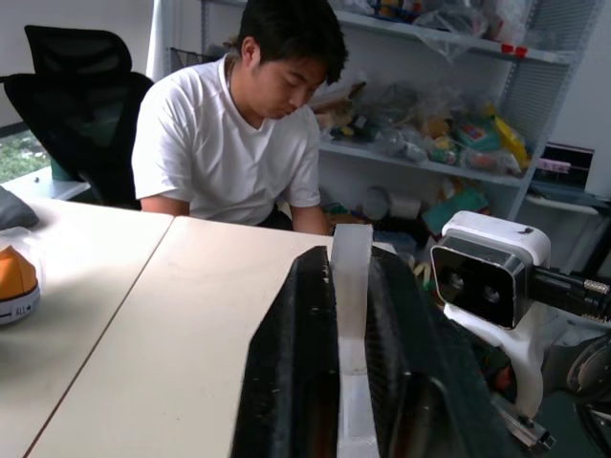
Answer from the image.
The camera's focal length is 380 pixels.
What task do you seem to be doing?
Unclear; your gripper is just over a mostly bare table.
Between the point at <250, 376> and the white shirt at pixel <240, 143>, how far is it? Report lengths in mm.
851 mm.
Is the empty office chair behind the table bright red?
No, it's black.
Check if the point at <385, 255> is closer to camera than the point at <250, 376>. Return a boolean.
False
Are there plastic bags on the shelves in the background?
Yes, several.
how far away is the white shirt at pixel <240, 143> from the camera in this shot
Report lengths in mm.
871 mm.
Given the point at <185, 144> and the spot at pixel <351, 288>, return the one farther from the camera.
The point at <185, 144>.
